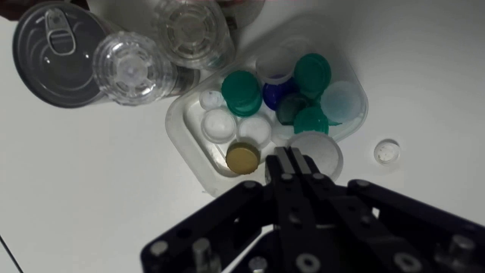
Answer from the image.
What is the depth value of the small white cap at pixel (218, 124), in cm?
29.9
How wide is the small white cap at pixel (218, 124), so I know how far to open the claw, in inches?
1.6
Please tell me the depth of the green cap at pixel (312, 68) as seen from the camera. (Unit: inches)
10.7
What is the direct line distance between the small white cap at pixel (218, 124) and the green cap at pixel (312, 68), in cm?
11.9
